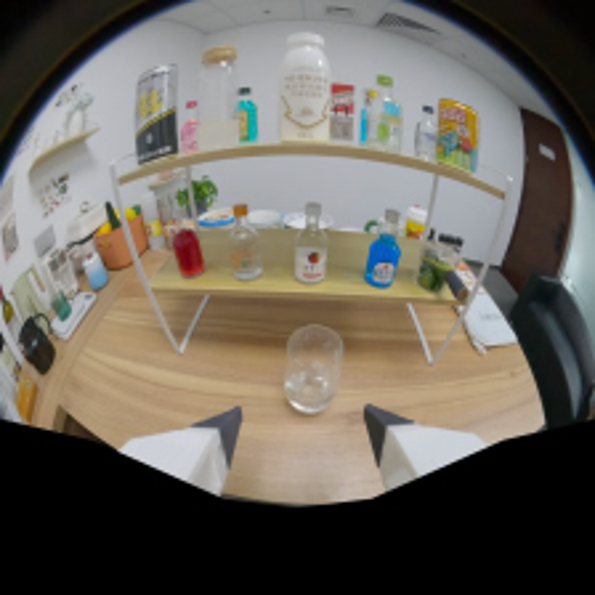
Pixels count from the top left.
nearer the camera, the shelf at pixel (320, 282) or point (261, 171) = shelf at pixel (320, 282)
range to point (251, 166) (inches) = 69
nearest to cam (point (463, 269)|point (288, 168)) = point (463, 269)
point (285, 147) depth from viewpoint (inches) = 7
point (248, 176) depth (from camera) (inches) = 71
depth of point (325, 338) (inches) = 11
